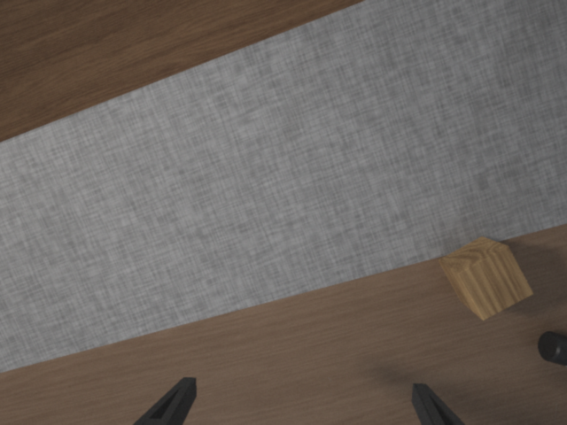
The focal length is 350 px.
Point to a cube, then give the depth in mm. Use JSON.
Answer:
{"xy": [485, 276], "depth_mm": 166}

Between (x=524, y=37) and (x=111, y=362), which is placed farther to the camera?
(x=111, y=362)

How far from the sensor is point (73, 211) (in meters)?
0.211

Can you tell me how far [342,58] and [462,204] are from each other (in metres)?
0.105

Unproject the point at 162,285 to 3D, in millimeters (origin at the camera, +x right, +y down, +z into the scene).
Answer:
(-71, 43, 211)

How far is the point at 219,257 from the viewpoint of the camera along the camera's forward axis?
0.676 feet

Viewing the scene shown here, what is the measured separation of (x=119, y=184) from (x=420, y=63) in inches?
7.16

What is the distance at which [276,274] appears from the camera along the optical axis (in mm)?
204

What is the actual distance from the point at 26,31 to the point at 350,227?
1.264 metres

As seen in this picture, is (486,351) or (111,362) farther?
(111,362)

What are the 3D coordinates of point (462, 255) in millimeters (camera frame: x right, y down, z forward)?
(97, 23, 182)

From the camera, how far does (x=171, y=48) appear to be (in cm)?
101.8

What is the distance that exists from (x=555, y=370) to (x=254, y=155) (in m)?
0.218

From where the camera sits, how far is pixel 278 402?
0.697 feet

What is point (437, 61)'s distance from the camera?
18.4cm

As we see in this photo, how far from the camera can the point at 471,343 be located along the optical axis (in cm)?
19.8

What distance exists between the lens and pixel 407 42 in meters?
0.184
